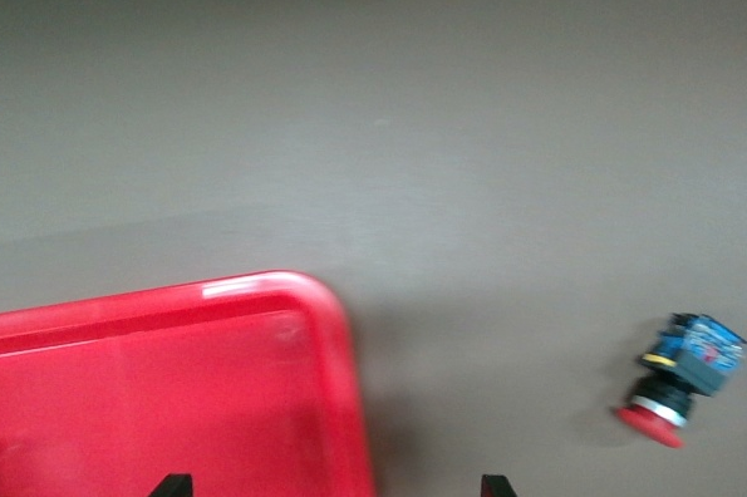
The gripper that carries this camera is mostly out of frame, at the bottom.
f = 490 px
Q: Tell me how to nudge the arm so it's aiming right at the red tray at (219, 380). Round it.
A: left 8 cm / up 0 cm
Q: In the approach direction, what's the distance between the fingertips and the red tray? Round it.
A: 13 cm
